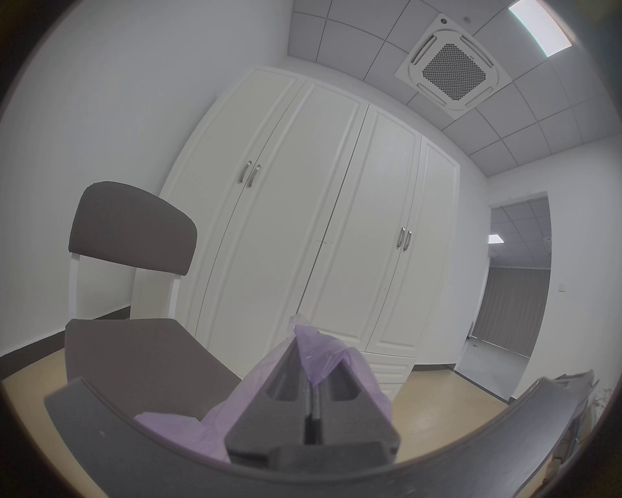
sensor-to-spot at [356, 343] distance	0.737 m.
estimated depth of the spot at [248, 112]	0.671 m.
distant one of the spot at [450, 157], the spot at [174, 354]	The spot at [450, 157].
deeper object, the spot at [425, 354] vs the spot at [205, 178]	The spot at [425, 354].
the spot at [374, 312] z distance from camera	0.757 m.
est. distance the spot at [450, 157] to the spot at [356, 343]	1.334 m.
